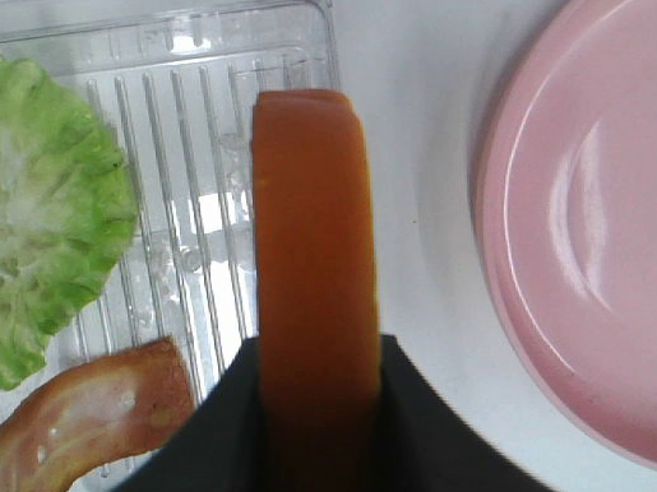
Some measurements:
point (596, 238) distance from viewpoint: 261 millimetres
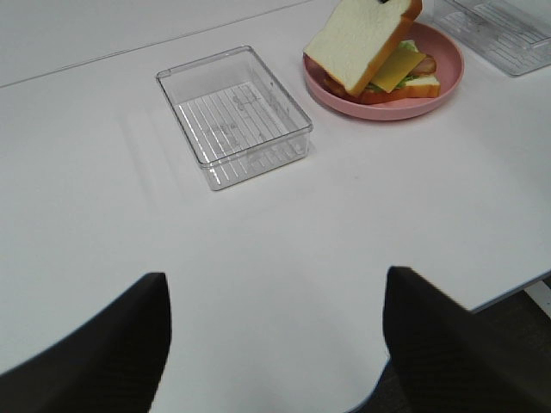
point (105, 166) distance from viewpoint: 512 millimetres
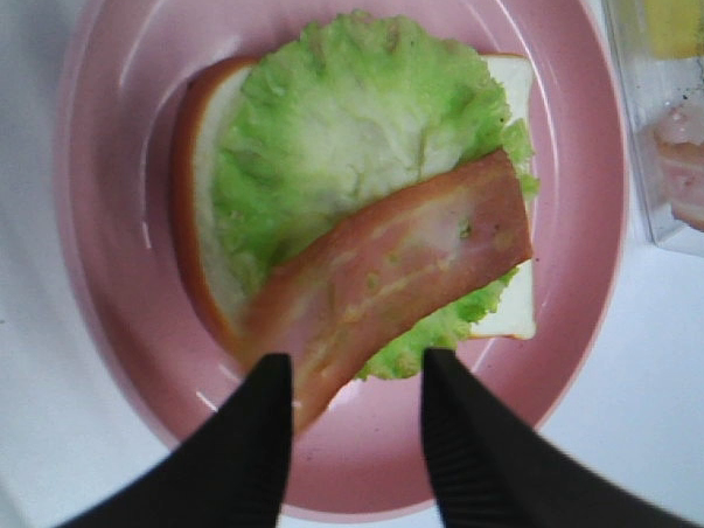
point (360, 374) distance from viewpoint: 188 millimetres
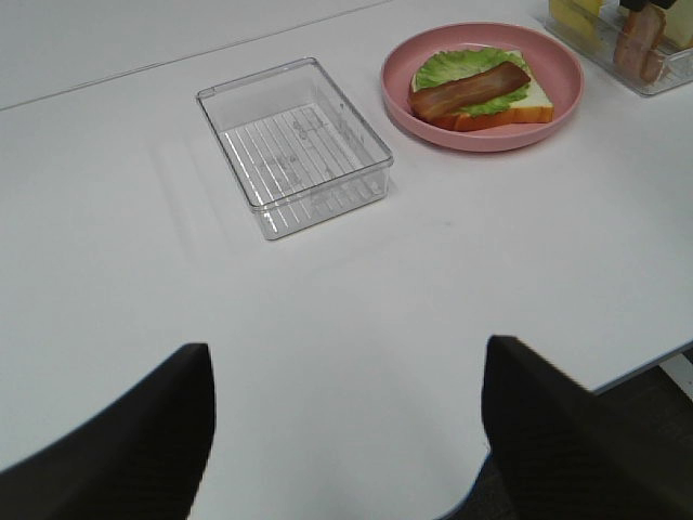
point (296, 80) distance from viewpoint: 581 millimetres
